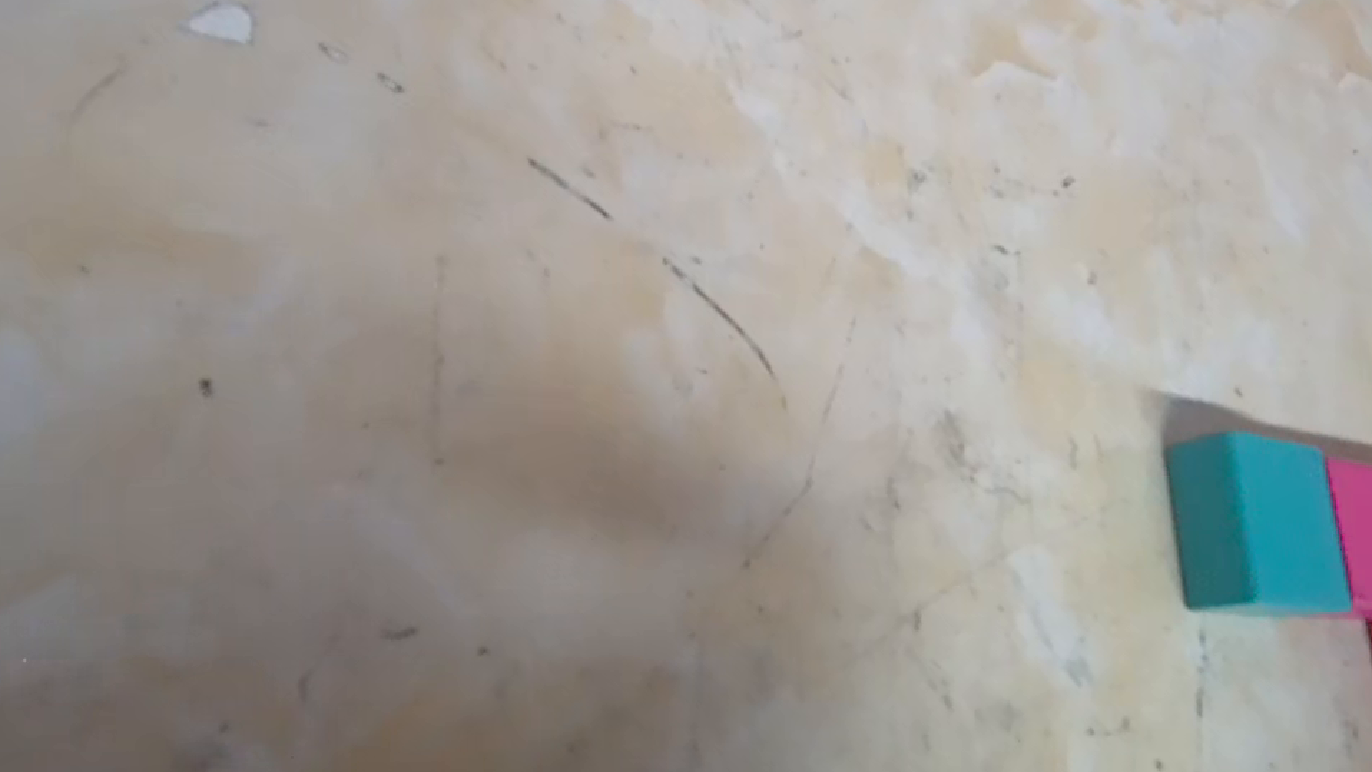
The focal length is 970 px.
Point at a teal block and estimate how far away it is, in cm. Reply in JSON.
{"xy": [1250, 496], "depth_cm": 17.8}
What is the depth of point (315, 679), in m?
0.11
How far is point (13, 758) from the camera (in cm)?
9.4
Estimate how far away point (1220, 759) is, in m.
0.18
